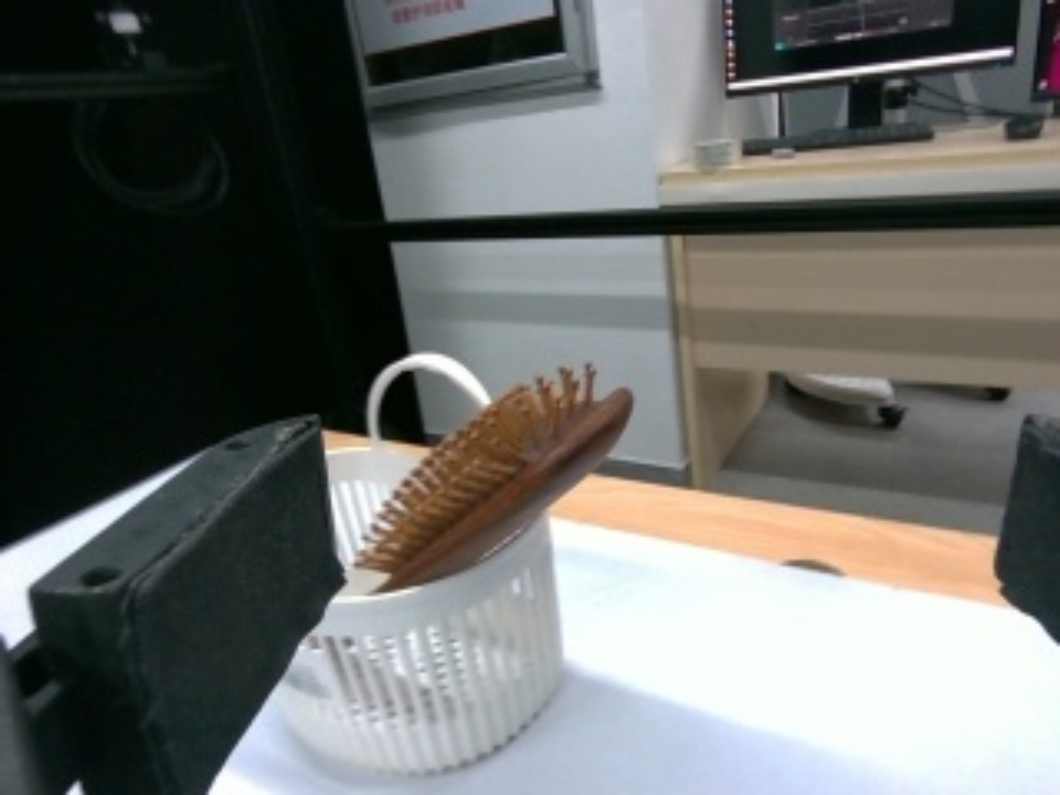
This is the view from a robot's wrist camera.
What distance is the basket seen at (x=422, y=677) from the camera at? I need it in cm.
28.5 centimetres
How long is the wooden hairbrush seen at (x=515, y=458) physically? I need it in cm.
10.7 centimetres
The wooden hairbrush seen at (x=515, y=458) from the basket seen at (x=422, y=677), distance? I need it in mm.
107 millimetres
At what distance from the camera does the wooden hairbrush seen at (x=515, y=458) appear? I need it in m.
0.246 metres
